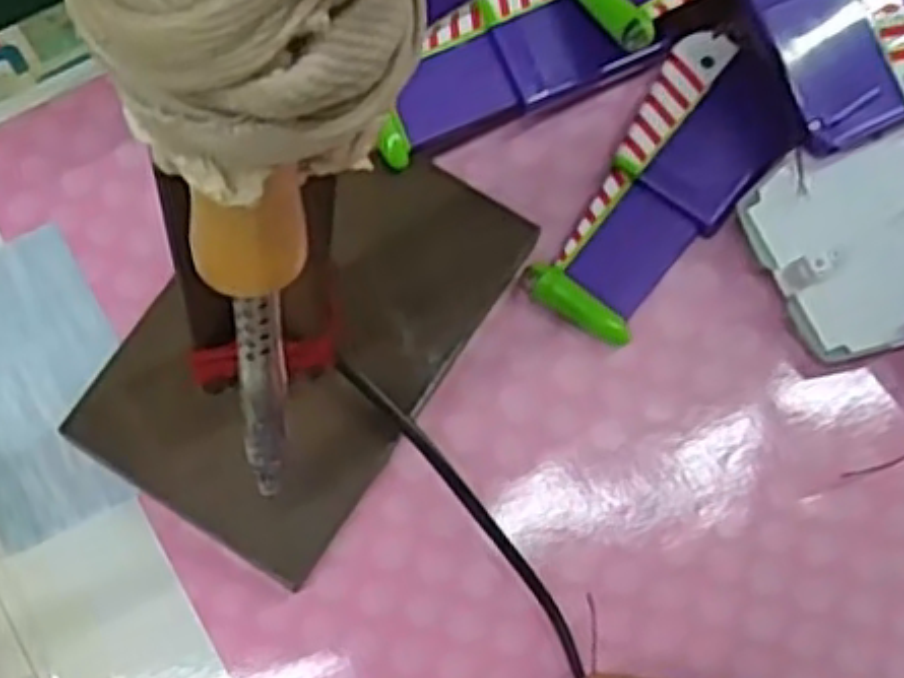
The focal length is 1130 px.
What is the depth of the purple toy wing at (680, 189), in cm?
41.5
